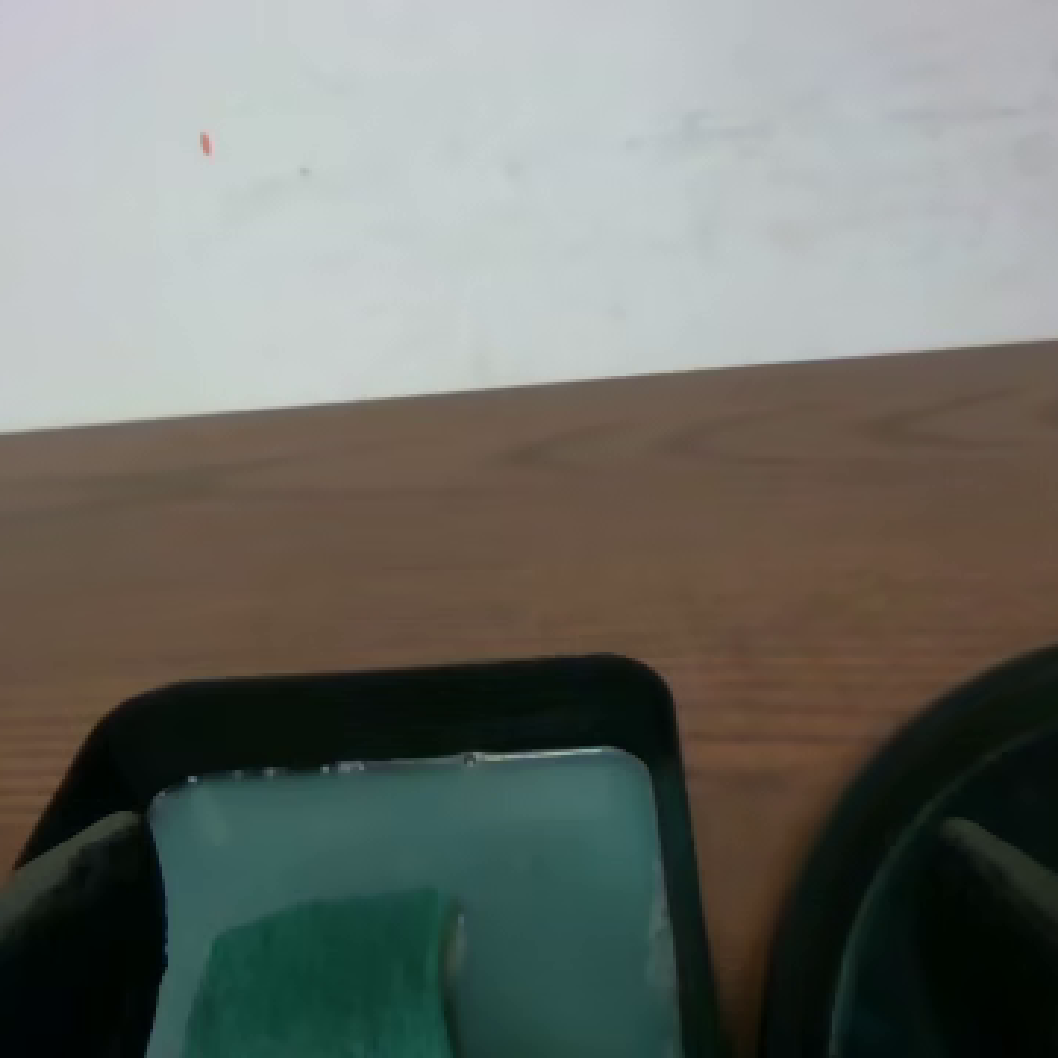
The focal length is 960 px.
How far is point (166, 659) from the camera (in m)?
0.409
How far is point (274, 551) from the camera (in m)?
0.477
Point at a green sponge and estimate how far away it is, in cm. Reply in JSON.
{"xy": [327, 974], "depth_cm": 23.9}
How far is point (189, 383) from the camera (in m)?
0.616
